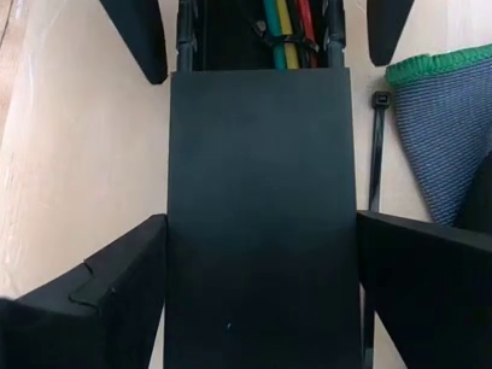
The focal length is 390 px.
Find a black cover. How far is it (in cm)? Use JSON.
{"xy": [263, 294], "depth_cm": 9.7}
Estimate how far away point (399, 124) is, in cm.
14.6
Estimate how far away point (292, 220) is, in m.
0.10
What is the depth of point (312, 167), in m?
0.10
